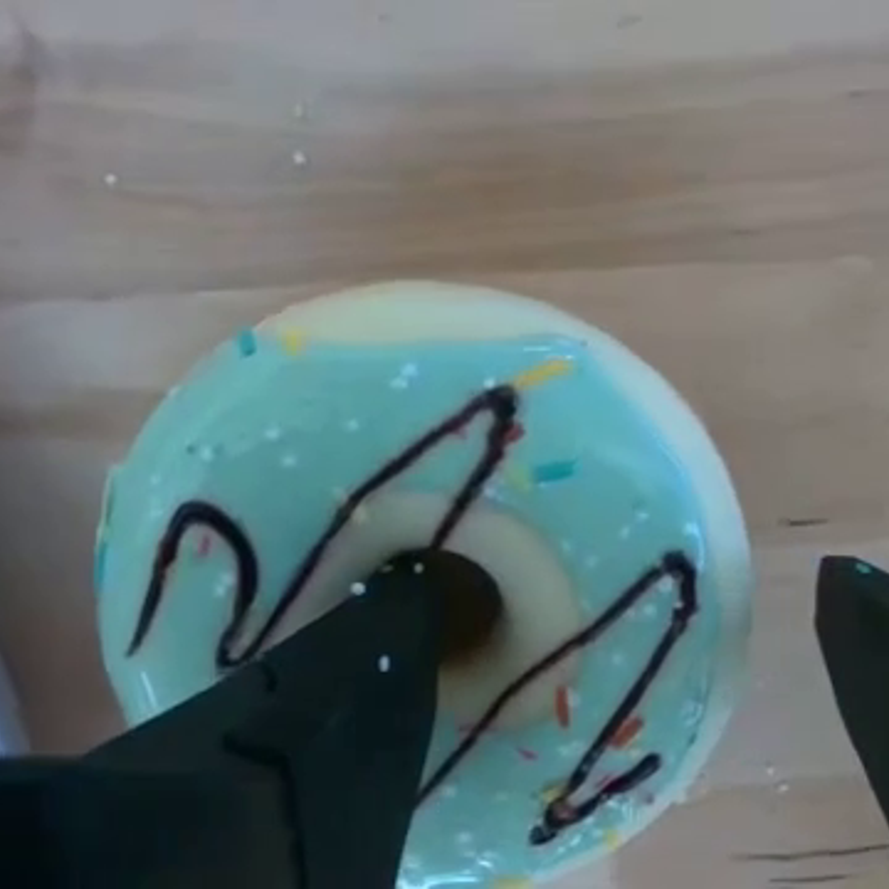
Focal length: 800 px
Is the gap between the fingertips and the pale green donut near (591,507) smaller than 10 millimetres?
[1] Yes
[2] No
2
